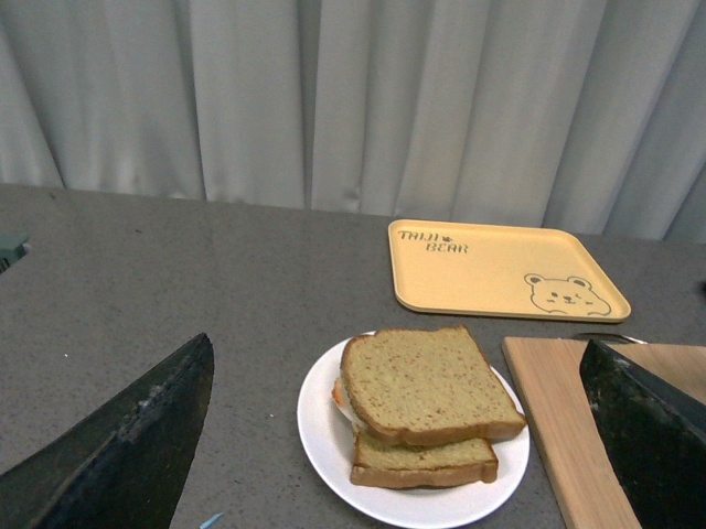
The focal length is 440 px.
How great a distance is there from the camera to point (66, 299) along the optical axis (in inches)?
20.75

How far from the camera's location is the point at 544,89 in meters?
0.629

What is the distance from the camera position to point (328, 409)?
38.6cm

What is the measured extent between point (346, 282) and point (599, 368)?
19.72 inches

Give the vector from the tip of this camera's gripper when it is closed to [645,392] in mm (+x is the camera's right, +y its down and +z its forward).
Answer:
(42, 4, -23)

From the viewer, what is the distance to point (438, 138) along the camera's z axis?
2.189ft

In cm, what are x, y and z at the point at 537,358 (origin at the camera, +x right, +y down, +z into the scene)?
(19.9, 9.4, 47.3)

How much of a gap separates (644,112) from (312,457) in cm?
67.0

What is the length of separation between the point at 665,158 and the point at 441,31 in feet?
1.389

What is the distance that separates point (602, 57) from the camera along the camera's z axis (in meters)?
0.626

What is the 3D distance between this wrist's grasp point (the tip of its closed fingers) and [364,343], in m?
0.290

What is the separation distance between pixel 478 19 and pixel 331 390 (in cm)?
51.0

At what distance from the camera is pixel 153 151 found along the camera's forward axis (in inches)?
28.00

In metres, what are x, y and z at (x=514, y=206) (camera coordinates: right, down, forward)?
(0.272, -0.109, 0.740)

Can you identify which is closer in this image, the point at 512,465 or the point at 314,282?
the point at 512,465

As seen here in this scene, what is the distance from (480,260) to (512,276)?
52 millimetres

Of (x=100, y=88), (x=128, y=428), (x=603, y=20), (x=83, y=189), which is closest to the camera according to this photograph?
(x=128, y=428)

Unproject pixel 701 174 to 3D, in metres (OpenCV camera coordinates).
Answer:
(0.564, -0.157, 0.707)

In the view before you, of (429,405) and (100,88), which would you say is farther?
(100,88)

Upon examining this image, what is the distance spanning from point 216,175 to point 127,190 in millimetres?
172

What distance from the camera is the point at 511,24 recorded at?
0.591 meters

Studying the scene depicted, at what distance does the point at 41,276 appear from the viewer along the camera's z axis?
56.4 centimetres

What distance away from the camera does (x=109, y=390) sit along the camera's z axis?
1.369 feet

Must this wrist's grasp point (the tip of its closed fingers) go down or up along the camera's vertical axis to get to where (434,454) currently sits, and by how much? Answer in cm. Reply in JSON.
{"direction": "down", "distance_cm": 12.6}

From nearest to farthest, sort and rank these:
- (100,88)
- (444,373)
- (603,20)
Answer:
1. (444,373)
2. (603,20)
3. (100,88)

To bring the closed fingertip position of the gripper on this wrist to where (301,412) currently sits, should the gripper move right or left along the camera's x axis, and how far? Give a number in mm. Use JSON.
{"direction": "left", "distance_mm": 54}
